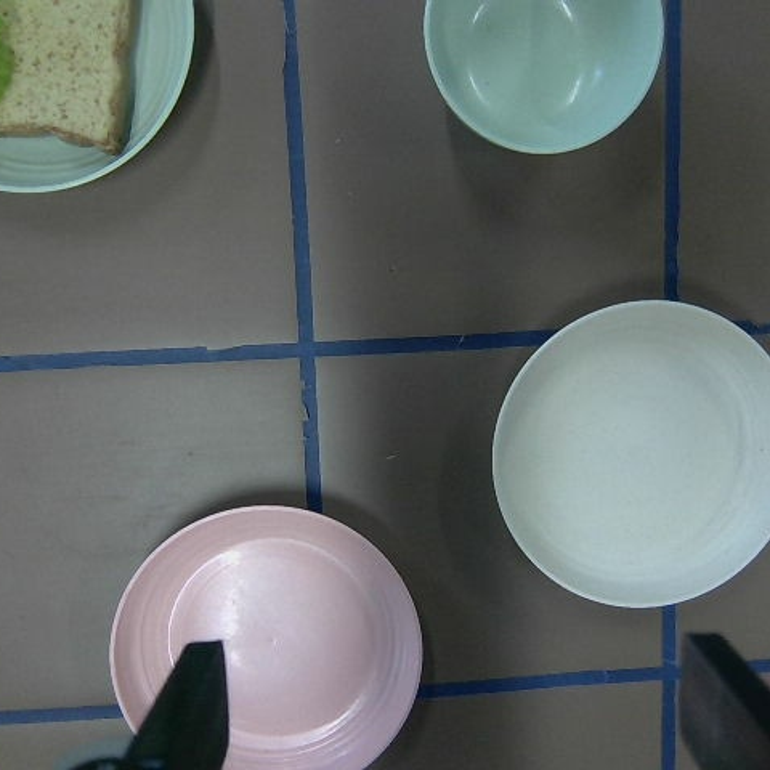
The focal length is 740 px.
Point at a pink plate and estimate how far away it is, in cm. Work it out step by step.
Location: (310, 608)
Endpoints: (111, 638), (421, 638)
Size in the image = 421 - 111 = 310 px
Real size ≈ 20.6 cm
Depth = focal length · real size / size in the image = 740 · 20.6 / 310 = 49.2 cm
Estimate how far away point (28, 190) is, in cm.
45.0
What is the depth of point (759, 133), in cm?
48.8
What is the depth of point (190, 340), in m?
0.487
